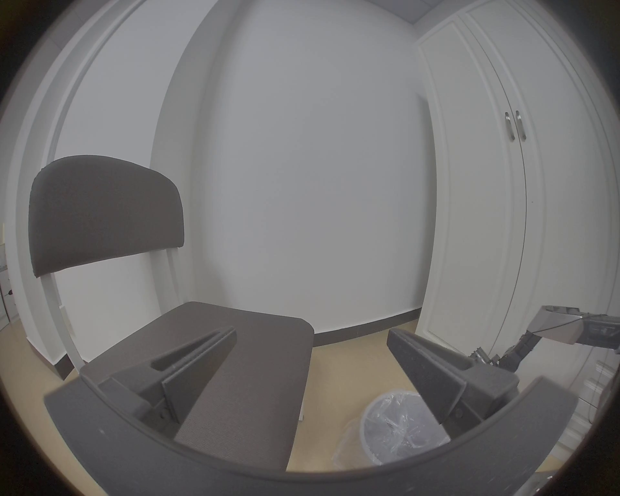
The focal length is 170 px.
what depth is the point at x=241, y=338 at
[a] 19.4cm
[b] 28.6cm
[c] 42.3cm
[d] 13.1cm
b
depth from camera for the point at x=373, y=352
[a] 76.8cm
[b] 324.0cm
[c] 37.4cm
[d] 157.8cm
a
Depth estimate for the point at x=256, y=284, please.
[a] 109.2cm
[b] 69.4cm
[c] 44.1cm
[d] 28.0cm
b
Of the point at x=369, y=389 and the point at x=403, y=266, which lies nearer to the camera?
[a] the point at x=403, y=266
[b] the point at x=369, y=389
b
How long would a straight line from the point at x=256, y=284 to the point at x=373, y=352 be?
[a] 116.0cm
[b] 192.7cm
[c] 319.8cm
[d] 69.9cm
d
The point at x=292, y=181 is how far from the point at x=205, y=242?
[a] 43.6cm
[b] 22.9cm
a
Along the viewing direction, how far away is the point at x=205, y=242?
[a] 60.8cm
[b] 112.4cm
a
